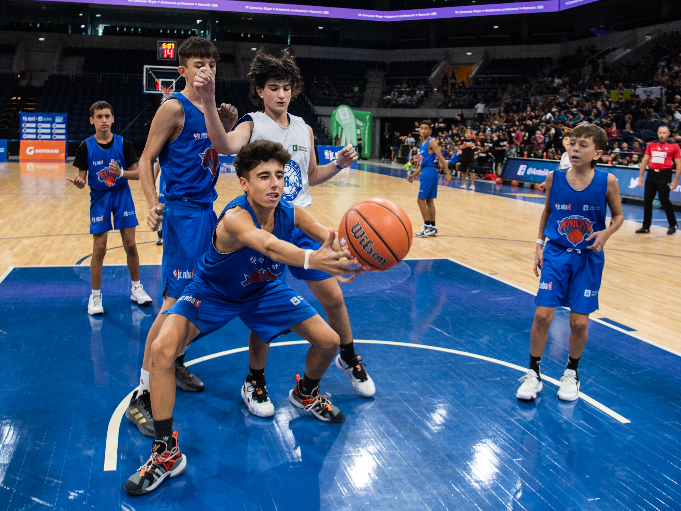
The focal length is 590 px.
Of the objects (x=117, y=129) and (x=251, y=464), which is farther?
(x=117, y=129)

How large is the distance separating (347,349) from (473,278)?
318 cm

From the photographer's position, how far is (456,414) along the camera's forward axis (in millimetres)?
3356

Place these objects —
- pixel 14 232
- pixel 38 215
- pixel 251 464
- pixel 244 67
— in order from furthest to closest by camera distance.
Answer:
pixel 244 67 → pixel 38 215 → pixel 14 232 → pixel 251 464

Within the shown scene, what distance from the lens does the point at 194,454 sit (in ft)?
9.41

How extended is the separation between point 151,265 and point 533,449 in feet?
16.4

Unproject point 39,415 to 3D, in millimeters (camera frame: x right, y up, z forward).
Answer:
(-1645, -873, 3199)

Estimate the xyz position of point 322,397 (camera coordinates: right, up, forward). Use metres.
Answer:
(-0.10, -0.80, 3.31)

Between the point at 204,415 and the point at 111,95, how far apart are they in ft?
90.0

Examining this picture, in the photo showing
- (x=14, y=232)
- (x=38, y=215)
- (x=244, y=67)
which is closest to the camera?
(x=14, y=232)

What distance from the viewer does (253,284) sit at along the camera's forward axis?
116 inches

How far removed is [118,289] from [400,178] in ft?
49.9

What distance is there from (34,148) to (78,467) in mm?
23575

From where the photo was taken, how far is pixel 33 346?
13.7ft

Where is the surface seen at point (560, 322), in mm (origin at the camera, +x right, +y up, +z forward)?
(1887, -575, 5079)

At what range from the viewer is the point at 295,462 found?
9.25 ft

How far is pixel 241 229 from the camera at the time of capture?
256cm

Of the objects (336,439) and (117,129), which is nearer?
(336,439)

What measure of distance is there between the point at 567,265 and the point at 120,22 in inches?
1373

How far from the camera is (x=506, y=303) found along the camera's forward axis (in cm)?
554

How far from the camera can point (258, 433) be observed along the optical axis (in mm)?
3092

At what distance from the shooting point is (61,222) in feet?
31.2

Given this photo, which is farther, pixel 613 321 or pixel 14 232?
pixel 14 232
